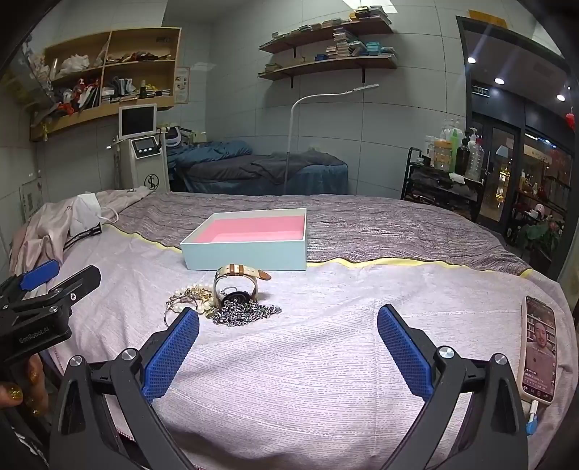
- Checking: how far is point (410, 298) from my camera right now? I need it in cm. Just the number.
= 23.6
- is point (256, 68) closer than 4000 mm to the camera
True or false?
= True
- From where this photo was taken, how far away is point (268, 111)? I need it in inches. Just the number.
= 74.0
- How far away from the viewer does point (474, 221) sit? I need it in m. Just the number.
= 0.665
